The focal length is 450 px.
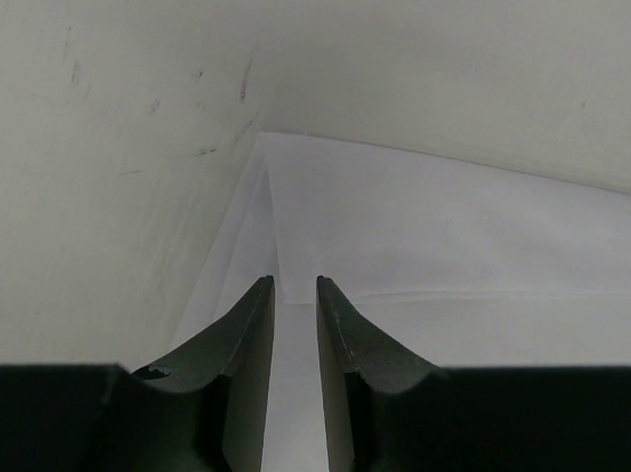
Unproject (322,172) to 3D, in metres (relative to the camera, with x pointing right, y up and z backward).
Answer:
(0.003, 0.025, -0.179)

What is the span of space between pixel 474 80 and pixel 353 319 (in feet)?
0.393

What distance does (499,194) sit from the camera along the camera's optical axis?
0.178 metres

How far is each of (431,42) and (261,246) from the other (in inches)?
4.11

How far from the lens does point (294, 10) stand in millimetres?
176

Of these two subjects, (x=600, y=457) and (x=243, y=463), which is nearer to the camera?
(x=600, y=457)

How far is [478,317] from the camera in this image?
0.181 m

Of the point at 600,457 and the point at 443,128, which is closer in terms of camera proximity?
the point at 600,457

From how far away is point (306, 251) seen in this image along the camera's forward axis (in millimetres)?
181

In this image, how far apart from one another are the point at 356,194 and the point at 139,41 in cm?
10.8

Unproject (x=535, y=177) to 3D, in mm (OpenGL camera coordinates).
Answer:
(86, 23, -177)

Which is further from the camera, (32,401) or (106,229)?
(106,229)

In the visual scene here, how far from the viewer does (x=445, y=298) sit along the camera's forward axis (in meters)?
0.181

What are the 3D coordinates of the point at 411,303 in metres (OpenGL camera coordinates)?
(0.038, -0.027, -0.181)

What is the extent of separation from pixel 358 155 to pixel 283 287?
6.1 cm

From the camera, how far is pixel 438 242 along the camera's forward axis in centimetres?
17.9

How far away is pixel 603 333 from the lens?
0.591 feet

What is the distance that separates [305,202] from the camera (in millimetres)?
180

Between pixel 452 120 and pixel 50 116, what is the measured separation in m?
0.164

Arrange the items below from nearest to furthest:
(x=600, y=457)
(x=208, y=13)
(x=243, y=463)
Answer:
1. (x=600, y=457)
2. (x=243, y=463)
3. (x=208, y=13)

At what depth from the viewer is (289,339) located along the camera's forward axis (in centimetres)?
18.3

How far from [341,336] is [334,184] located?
0.096 m

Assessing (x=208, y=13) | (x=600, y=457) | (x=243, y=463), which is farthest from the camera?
(x=208, y=13)
